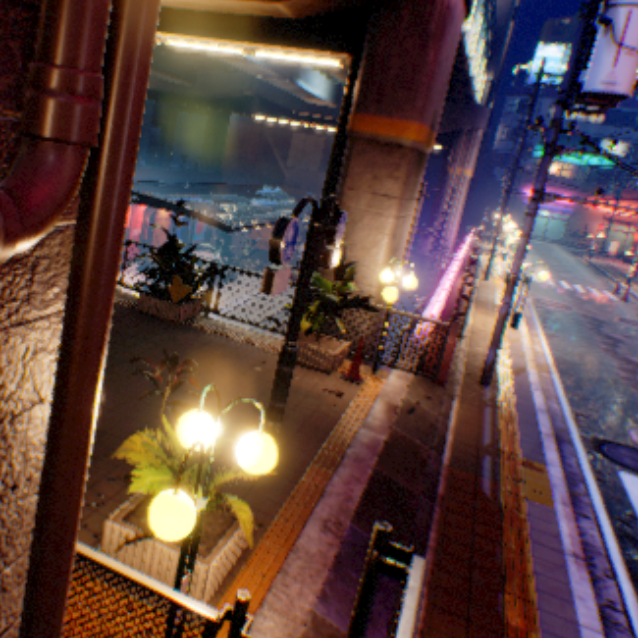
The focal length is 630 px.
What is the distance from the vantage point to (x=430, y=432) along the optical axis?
10.9m

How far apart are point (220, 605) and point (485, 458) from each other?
612 cm

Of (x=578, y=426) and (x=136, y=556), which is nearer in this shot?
(x=136, y=556)

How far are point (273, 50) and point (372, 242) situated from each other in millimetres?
5249

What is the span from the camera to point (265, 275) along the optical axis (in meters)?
6.84

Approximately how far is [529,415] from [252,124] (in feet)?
158

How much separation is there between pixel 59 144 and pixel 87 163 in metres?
0.16

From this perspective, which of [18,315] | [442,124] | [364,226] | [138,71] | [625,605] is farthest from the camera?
[442,124]

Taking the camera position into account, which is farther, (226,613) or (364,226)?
(364,226)

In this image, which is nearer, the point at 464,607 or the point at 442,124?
the point at 464,607

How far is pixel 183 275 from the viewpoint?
41.9 feet

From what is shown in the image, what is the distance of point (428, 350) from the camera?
1326 cm

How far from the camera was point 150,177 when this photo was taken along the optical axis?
146ft

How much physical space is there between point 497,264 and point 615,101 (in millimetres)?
26517

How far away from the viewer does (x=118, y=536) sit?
5.53m

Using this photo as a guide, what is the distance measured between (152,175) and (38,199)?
45.8m

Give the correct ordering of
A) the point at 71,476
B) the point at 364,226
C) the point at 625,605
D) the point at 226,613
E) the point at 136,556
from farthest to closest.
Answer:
1. the point at 364,226
2. the point at 625,605
3. the point at 136,556
4. the point at 226,613
5. the point at 71,476

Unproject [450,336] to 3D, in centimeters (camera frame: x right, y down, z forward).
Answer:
(256, 29, 1369)

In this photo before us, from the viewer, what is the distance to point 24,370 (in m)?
2.48

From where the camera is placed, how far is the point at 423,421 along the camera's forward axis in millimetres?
11228

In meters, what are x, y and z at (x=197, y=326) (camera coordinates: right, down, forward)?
(-2.63, 0.13, 13.07)

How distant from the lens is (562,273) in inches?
1694

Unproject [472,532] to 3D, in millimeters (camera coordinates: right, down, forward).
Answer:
(1754, 2544, 8353)
